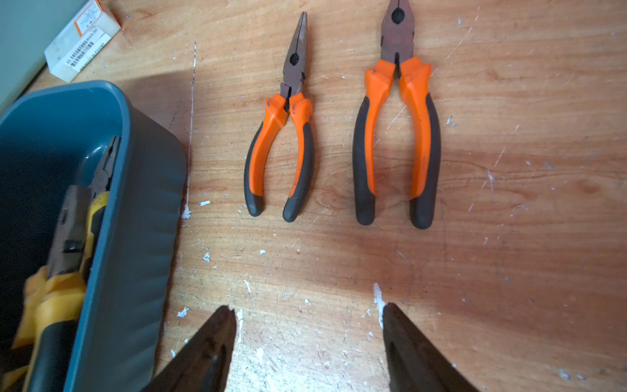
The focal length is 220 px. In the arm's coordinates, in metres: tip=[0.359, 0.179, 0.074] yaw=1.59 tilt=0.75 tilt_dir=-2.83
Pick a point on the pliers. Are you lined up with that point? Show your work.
Pliers: pixel (397, 61)
Spot straight below the gripper: (331, 292)
Gap right in the image ≈ 0.054 m
Gap up in the image ≈ 0.153 m
Image right, in the arm's axes = (cos(yaw), sin(yaw)) = (cos(1.59), sin(1.59)) = (-0.019, 1.000)
Image up, in the arm's axes = (-sin(yaw), cos(yaw)) = (-1.000, -0.019)
Move = gap right × image right + gap up × image up = 0.054 × (-0.019, 1.000) + 0.153 × (-1.000, -0.019) = (-0.154, 0.051) m
New position = tip + move = (0.359, 0.179) + (-0.154, 0.051) = (0.205, 0.230) m
Distance to move = √((-0.154)² + 0.051²) = 0.162 m
Lined up (within 0.02 m)? 0.162 ≥ 0.02, so no
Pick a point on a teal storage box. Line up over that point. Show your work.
Teal storage box: pixel (59, 125)
Spot straight below the gripper: (331, 292)
Gap right in the image ≈ -0.252 m
Gap up in the image ≈ 0.131 m
Image right, in the arm's axes = (cos(yaw), sin(yaw)) = (cos(1.59), sin(1.59)) = (-0.019, 1.000)
Image up, in the arm's axes = (-sin(yaw), cos(yaw)) = (-1.000, -0.019)
Move = gap right × image right + gap up × image up = -0.252 × (-0.019, 1.000) + 0.131 × (-1.000, -0.019) = (-0.126, -0.254) m
New position = tip + move = (0.359, 0.179) + (-0.126, -0.254) = (0.233, -0.075) m
Distance to move = √((-0.126)² + (-0.254)²) = 0.284 m
Lined up already (within 0.02 m)? 0.284 ≥ 0.02, so no
